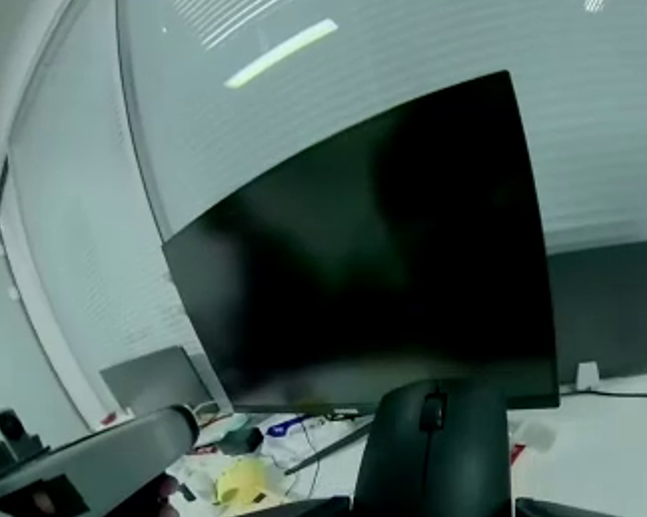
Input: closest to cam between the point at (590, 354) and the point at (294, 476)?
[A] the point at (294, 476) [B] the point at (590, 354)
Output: B
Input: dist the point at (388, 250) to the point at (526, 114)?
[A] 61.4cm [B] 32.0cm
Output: B
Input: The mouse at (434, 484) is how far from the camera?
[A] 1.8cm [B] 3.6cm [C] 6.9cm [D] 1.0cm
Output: C
